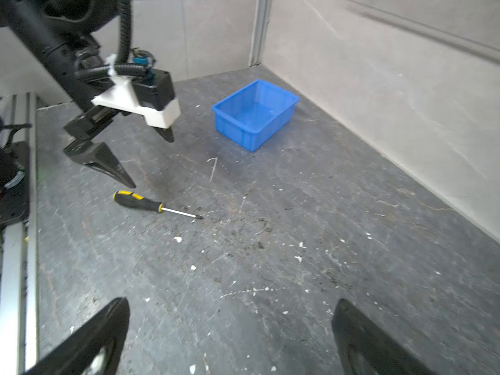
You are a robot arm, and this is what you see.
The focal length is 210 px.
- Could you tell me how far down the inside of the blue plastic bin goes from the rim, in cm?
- 5.6 centimetres
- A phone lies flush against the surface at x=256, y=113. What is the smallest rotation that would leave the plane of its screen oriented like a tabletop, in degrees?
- 1 deg
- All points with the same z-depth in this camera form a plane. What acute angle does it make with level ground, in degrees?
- 40 deg
